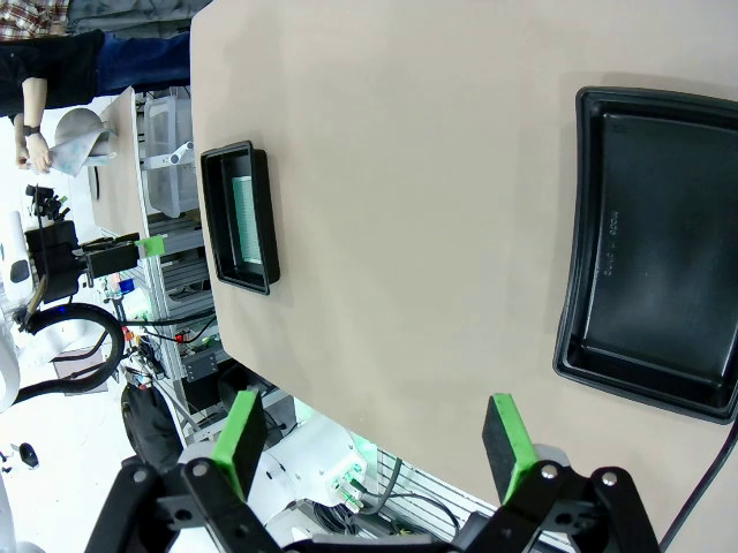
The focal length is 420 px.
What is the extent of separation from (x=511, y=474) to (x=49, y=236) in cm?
50.0

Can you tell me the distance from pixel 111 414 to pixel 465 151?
3.034m

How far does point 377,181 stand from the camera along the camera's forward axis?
0.369m

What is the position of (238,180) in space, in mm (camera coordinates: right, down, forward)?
(-177, -148, 531)

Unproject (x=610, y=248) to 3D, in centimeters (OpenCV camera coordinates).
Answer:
(16.1, -2.7, 24.1)

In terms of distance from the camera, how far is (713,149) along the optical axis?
0.575ft

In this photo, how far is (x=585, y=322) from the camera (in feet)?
0.861

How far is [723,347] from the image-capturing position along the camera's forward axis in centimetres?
19.7

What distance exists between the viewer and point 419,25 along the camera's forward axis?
0.951 ft

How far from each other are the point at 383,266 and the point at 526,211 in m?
0.155

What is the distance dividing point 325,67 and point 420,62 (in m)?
0.116

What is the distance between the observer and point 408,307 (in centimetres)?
38.6

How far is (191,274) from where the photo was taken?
2082 mm

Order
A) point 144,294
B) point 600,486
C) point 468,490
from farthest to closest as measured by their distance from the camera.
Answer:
1. point 144,294
2. point 468,490
3. point 600,486

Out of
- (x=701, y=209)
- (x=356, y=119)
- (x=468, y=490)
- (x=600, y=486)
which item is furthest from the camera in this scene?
(x=468, y=490)

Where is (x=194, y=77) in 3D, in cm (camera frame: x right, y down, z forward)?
(-27.5, -33.4, 55.4)

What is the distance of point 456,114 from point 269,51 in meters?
0.266

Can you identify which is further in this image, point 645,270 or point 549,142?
point 549,142

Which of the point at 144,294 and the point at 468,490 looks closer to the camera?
the point at 468,490

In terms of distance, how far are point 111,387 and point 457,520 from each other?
2.658m

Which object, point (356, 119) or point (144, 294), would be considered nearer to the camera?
point (356, 119)

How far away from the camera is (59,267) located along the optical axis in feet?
1.226

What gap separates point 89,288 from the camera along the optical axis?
193.1 centimetres
